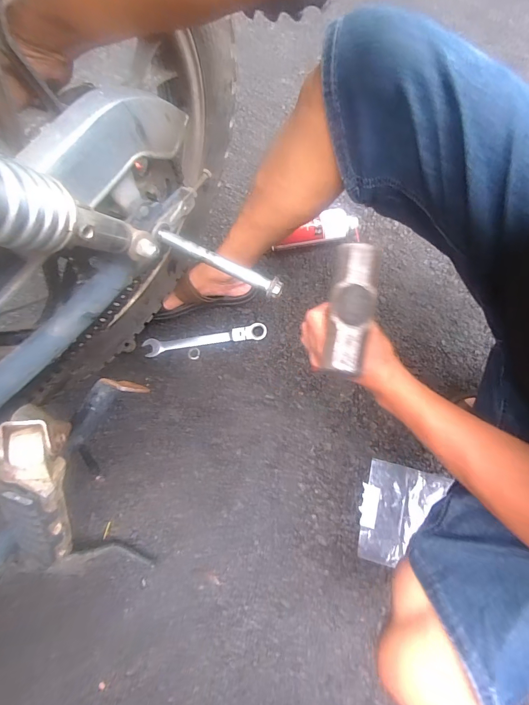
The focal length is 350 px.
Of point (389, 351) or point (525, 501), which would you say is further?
point (389, 351)

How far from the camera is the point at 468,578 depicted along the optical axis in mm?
360

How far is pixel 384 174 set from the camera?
37.9 cm

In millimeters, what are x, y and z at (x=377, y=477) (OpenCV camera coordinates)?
(202, 219, 622)

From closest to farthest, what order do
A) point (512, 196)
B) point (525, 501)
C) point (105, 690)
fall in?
point (525, 501) → point (512, 196) → point (105, 690)

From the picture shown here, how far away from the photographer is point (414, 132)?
32.8cm

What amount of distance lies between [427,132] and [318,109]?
12.3 cm

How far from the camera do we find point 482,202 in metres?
0.35

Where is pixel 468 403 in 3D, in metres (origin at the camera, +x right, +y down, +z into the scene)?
(0.365, 0.091, 0.609)

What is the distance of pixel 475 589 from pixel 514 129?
0.46m

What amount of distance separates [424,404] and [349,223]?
501 millimetres

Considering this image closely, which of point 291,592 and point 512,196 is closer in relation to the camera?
point 512,196

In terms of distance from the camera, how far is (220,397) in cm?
67.9

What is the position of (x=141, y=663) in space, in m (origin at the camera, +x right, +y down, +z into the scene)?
(-0.189, 0.484, 0.587)

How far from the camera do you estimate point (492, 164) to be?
0.34m

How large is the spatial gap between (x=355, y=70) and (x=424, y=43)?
63mm

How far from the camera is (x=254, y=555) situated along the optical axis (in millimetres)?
607

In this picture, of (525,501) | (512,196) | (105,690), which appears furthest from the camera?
(105,690)

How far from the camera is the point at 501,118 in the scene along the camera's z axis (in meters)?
0.32

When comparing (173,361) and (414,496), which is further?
(173,361)

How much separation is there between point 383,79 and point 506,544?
18.81 inches

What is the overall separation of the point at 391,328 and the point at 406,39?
483 mm

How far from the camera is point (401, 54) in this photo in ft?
0.97
